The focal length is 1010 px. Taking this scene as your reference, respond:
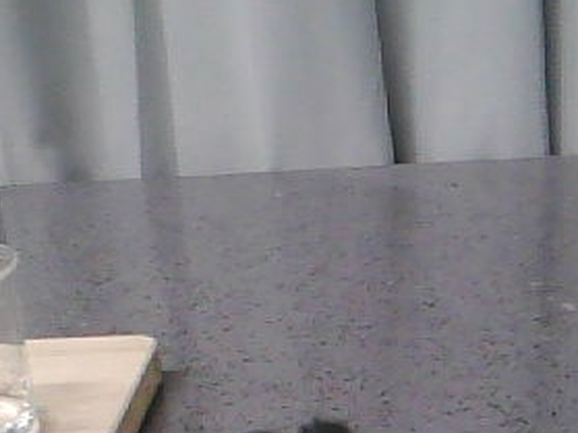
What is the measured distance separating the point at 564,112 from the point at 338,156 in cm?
16.1

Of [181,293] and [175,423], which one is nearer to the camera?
[175,423]

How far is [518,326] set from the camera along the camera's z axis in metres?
0.438

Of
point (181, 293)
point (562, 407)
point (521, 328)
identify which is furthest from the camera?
point (181, 293)

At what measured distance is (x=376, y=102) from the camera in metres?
0.715

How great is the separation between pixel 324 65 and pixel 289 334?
11.92 inches

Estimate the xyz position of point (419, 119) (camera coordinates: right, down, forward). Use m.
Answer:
(0.094, -0.070, 0.724)

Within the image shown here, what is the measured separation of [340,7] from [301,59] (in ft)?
0.145

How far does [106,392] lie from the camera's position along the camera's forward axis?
0.365m

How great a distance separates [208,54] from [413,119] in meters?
0.154

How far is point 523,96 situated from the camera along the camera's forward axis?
703 mm

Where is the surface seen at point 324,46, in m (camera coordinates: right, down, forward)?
(0.024, -0.117, 0.701)

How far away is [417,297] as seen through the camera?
479 millimetres

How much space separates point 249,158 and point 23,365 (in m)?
0.415

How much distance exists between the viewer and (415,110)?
2.375 ft

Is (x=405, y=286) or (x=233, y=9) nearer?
(x=405, y=286)

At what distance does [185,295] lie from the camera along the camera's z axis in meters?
0.505

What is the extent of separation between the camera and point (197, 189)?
0.693 m

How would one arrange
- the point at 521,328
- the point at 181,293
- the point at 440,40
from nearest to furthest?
the point at 521,328, the point at 181,293, the point at 440,40

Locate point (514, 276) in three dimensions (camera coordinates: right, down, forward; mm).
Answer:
(110, 29, 494)

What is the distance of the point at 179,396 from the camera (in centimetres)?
39.7

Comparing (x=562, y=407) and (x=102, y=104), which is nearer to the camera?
(x=562, y=407)

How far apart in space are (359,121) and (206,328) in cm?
29.4
